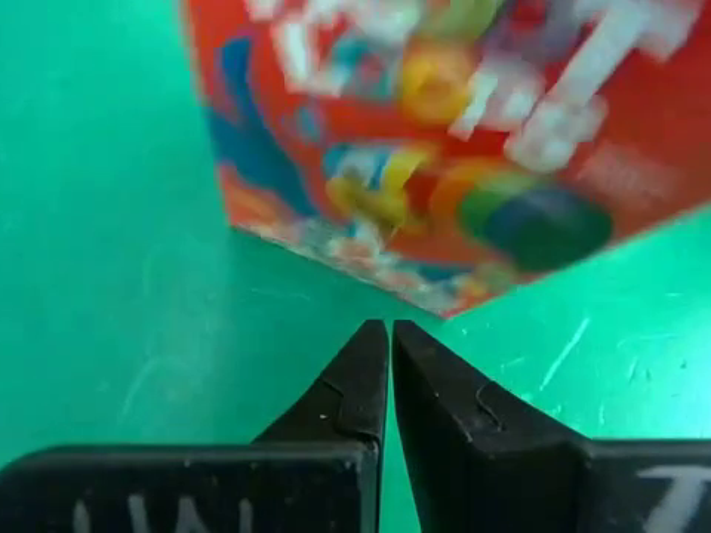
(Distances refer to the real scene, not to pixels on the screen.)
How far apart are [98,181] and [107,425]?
0.220 ft

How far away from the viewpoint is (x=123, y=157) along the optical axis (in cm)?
14.0

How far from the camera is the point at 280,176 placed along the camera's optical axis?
4.04 inches

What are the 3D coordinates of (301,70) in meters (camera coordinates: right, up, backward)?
(-0.008, 0.028, -0.069)

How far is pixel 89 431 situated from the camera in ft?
0.377

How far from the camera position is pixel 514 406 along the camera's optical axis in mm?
67

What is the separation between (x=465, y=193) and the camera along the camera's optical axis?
3.31 inches

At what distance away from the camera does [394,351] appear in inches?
3.67

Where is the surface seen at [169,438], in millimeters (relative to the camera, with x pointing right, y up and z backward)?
(-46, -43, -119)

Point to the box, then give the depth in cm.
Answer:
[433,302], 13.8 cm

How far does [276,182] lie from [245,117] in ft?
0.071

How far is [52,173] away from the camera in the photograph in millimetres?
134

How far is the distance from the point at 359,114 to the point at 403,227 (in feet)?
0.113

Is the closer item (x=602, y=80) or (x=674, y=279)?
(x=602, y=80)

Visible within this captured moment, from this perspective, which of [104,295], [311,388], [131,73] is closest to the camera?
[311,388]

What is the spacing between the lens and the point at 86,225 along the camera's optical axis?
0.430 feet

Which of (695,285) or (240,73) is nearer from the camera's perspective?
(240,73)

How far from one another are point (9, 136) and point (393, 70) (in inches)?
4.97
